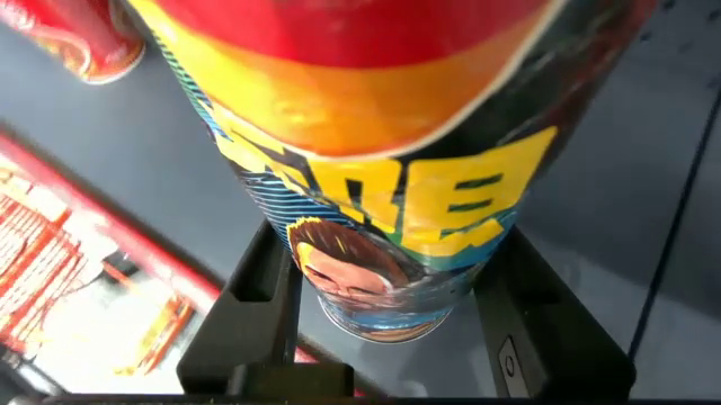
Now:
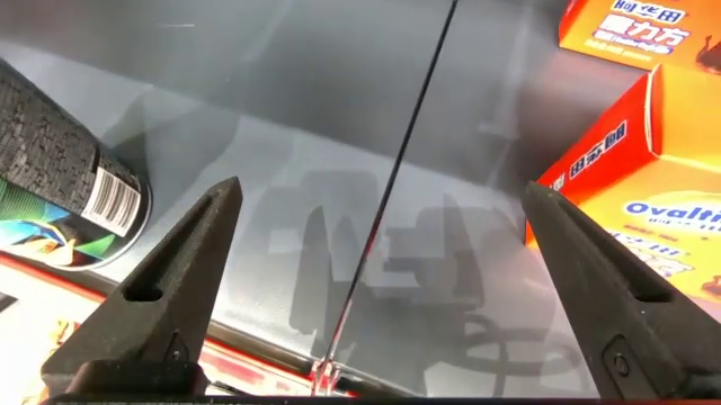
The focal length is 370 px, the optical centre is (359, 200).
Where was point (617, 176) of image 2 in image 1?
out of view
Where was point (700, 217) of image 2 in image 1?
out of view
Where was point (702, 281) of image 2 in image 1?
out of view
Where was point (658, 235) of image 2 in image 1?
out of view
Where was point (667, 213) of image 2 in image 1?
out of view
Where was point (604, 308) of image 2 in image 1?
on the gripper
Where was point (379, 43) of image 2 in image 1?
[622, 133]
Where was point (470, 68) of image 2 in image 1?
out of view
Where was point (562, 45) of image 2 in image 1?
out of view
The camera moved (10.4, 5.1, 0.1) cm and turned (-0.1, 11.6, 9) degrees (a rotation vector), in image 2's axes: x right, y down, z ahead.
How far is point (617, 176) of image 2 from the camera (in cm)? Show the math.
Same point in image 1: out of view, so can't triangulate
Estimated depth: about 14.1 cm
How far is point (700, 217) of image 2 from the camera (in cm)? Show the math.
Same point in image 1: out of view, so can't triangulate
Estimated depth: about 14.5 cm
